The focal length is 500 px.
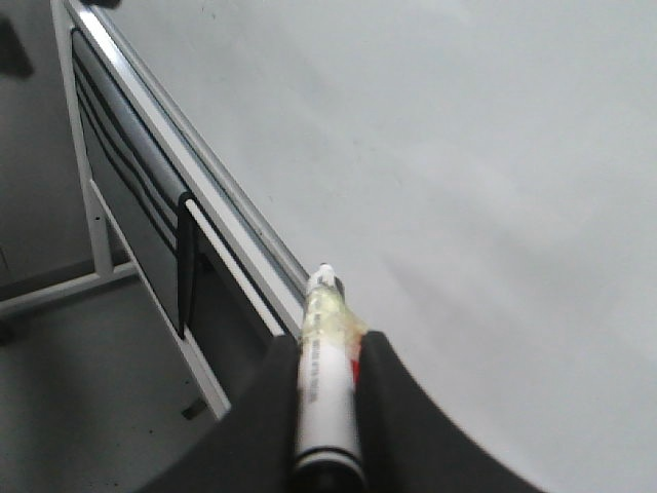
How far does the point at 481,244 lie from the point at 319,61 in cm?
14.1

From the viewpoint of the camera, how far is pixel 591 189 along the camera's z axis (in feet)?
0.600

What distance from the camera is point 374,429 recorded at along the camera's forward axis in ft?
0.270

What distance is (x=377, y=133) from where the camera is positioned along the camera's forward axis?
0.266m

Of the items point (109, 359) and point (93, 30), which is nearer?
point (93, 30)

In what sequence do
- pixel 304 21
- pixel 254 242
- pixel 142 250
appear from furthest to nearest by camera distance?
pixel 142 250
pixel 254 242
pixel 304 21

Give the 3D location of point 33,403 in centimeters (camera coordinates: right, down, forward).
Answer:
(-65.8, 36.8, 111.6)

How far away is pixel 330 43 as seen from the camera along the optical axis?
0.278 metres

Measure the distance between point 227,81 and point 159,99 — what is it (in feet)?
0.527

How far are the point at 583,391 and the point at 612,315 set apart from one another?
0.040m

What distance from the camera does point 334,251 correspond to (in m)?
0.335

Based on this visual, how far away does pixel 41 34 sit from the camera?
80.3cm

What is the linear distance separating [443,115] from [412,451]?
0.600 ft

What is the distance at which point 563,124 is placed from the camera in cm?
18.5

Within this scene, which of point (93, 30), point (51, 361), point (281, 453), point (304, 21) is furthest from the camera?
point (51, 361)

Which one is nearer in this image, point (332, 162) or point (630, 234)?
point (630, 234)

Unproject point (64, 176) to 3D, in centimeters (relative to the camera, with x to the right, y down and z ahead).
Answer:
(-53.9, -12.0, 101.8)

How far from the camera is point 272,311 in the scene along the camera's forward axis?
46.5cm

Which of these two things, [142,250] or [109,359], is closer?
[142,250]

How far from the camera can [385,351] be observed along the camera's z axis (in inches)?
4.02

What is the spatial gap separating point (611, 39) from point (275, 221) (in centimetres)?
27.1

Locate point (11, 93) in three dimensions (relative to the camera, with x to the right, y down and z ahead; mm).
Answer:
(-535, -236, 845)

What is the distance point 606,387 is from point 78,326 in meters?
1.303
